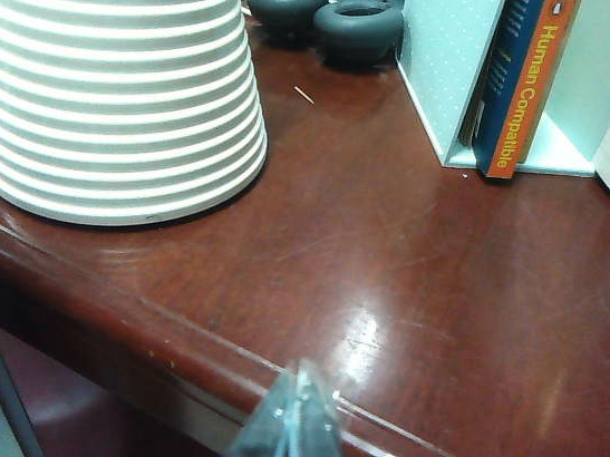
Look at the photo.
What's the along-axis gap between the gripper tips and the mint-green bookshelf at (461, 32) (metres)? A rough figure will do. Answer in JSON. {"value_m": 0.29}
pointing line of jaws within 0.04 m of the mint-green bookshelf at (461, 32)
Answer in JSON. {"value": false}
